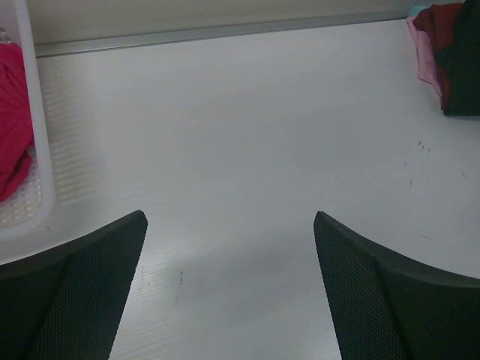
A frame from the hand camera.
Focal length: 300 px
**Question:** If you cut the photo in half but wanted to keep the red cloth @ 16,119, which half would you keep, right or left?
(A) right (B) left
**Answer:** B

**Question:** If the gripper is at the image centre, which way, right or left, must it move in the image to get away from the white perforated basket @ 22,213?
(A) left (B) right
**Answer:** B

